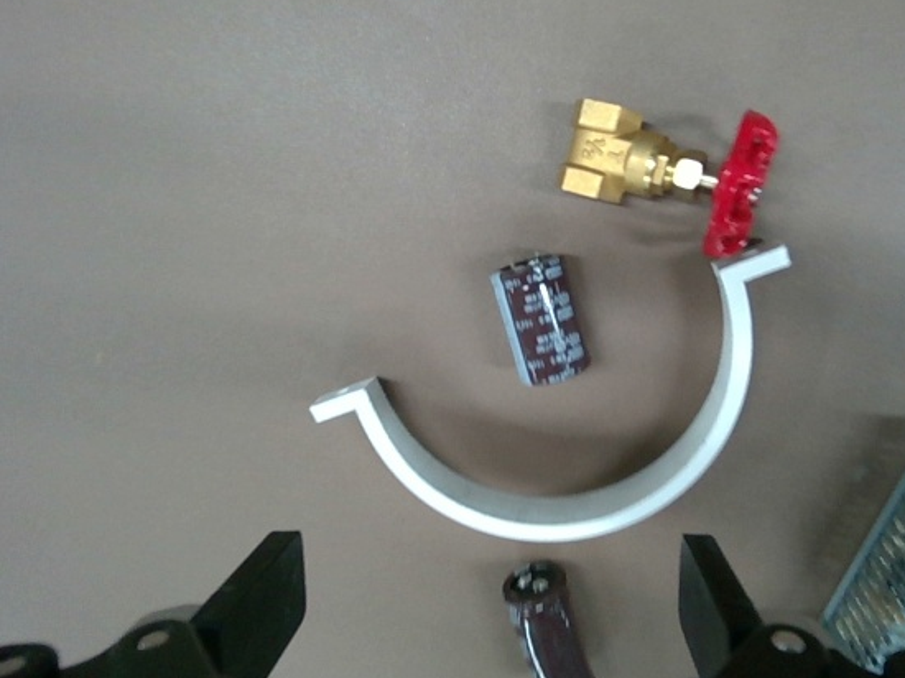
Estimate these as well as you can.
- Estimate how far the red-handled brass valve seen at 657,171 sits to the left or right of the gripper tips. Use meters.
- 0.055 meters right
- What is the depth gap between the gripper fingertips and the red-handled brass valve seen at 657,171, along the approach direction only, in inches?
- about 2.9 inches
